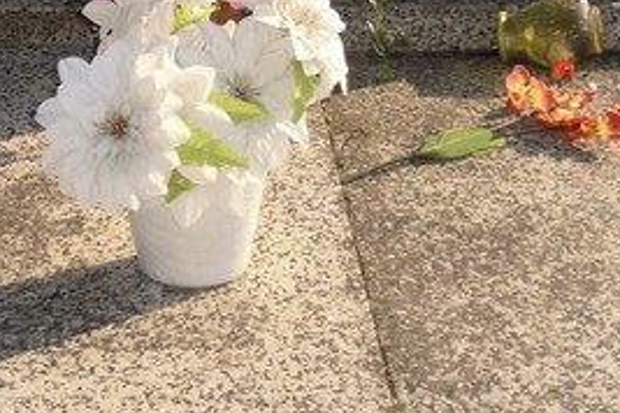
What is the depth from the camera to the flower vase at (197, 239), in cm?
253.5
